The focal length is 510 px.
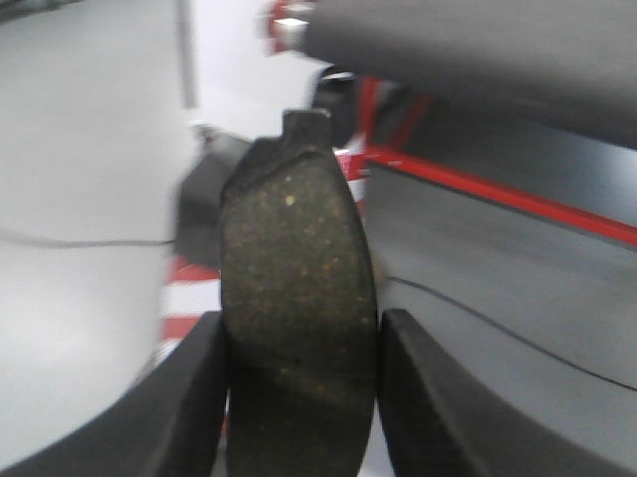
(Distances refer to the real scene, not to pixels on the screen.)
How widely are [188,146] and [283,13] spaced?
1036 millimetres

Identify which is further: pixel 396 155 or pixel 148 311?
pixel 396 155

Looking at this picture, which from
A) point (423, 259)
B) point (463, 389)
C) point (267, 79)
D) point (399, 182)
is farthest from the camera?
point (399, 182)

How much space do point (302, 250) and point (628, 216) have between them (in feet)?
6.206

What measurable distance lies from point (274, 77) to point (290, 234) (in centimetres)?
100.6

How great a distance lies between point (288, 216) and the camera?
0.120m

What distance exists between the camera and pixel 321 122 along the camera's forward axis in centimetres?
13.2

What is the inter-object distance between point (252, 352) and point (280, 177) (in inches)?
1.66

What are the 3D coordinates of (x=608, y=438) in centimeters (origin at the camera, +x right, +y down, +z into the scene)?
(66.6, 46.0, 120.6)

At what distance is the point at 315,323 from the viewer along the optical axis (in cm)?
11.9

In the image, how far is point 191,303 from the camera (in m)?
0.920

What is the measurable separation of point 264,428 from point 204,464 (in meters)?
0.030

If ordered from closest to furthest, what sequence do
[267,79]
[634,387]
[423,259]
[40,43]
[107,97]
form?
[267,79] → [634,387] → [423,259] → [107,97] → [40,43]

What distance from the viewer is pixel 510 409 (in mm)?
85

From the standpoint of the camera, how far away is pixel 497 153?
75.88 inches

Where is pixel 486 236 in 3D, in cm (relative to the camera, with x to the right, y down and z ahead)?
(53.5, -0.7, 163.4)

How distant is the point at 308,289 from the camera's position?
0.390 ft

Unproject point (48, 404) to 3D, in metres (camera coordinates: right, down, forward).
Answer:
(-0.628, 0.387, 1.190)

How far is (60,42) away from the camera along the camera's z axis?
2.427 metres

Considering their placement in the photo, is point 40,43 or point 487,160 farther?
point 40,43

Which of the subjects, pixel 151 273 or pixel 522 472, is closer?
pixel 522 472

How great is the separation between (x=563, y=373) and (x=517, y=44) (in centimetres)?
87.7

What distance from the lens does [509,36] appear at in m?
0.822
